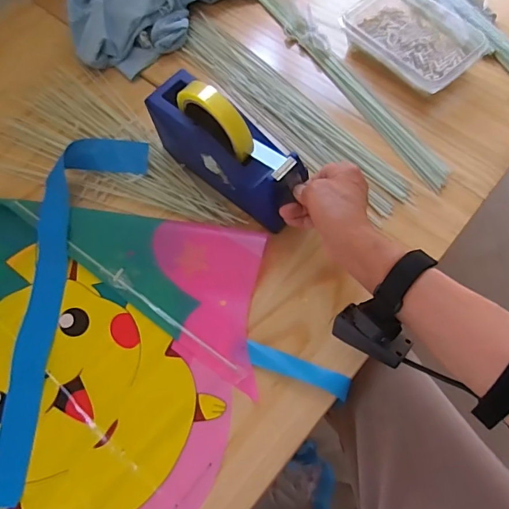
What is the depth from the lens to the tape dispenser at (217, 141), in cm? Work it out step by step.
Edges: (153, 91), (291, 203)
True size across the view ≈ 20.6 cm
Size in pixels = √((291 − 153)² + (203 − 91)²) = 178 px
Focal length ≈ 440 px
Depth = focal length × true size ÷ size in pixels = 440 × 20.6 ÷ 178 = 50.9 cm
